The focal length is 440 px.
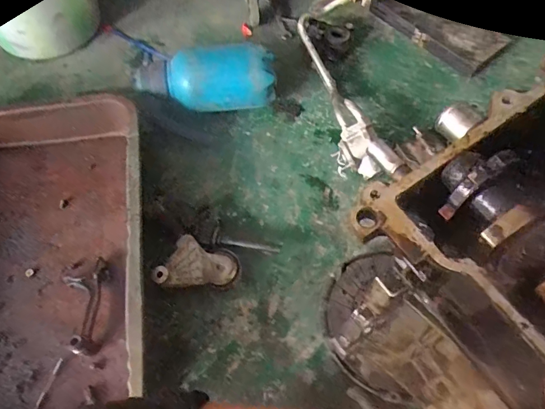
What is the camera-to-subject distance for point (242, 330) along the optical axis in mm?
740

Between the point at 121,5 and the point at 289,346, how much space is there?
91.1 centimetres

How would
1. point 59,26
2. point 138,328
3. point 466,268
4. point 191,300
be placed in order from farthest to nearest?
point 59,26 > point 191,300 > point 138,328 > point 466,268

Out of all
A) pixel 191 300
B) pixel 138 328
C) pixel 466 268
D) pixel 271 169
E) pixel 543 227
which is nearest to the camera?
pixel 543 227

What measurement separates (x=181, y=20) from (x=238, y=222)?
0.64 m

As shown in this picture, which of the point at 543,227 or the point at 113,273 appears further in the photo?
the point at 113,273

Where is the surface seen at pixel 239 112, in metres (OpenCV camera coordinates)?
(-0.074, -0.205, 0.975)

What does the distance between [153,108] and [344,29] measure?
492mm

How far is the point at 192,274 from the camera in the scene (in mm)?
755

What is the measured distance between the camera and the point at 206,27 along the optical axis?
1183mm

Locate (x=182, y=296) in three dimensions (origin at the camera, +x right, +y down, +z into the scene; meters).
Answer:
(-0.153, 0.156, 0.743)

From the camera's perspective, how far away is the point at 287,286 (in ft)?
2.58

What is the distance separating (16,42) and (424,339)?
3.623ft

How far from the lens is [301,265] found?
2.616 feet

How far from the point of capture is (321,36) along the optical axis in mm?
1017

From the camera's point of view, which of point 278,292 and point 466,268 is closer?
point 466,268

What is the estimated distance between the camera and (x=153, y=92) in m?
0.89

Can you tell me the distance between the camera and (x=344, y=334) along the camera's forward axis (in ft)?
1.61

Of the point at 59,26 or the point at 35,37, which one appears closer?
the point at 59,26

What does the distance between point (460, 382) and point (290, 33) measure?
89.9cm

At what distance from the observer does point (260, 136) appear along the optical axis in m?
0.96

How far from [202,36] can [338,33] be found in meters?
0.38

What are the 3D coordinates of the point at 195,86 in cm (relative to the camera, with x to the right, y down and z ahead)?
(-16.1, -24.8, 91.7)
